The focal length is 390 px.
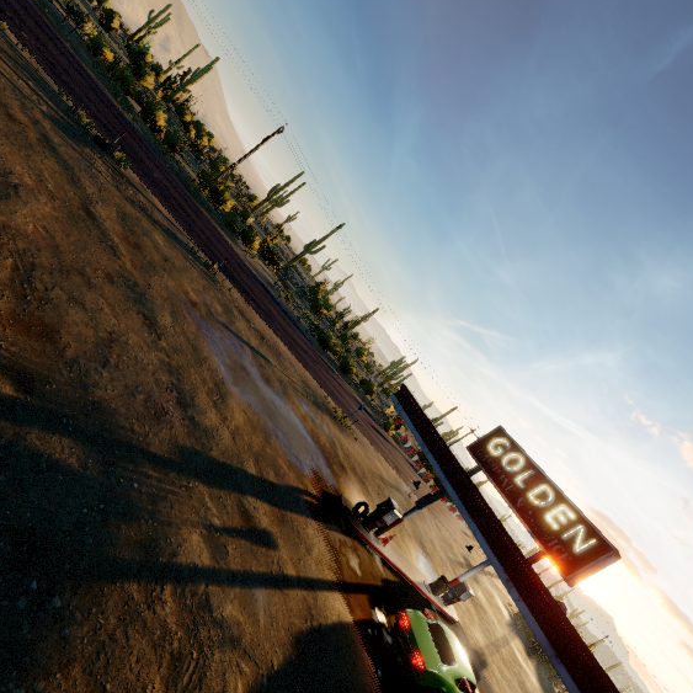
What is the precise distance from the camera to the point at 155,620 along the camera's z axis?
17.8ft

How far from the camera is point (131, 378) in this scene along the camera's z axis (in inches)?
333

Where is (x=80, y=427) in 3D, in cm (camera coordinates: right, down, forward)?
(-451, 138, 644)

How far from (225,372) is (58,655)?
9.59m

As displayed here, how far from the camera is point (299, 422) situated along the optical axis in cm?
1722

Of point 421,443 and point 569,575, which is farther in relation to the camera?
point 421,443

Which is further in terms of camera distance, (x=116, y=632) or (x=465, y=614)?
(x=465, y=614)

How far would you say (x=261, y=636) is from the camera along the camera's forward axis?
7064mm

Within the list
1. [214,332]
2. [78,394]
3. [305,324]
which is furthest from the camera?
[305,324]

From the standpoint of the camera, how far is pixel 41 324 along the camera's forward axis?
7.18 m

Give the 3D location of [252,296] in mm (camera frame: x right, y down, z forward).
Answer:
(-5762, -3042, 23914)

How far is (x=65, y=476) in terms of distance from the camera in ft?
18.3

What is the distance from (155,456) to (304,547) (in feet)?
17.1

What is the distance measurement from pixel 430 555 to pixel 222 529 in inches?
781

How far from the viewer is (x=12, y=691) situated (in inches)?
145

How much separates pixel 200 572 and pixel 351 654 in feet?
17.0

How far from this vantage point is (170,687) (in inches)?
199

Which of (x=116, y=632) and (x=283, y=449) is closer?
(x=116, y=632)

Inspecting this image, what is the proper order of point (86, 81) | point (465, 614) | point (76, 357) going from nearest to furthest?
1. point (76, 357)
2. point (86, 81)
3. point (465, 614)

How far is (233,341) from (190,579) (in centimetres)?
1063

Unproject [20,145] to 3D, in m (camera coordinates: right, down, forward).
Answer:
(-8.93, -5.46, 10.61)

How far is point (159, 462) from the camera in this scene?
7.60 meters

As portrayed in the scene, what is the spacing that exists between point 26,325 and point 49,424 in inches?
83.1
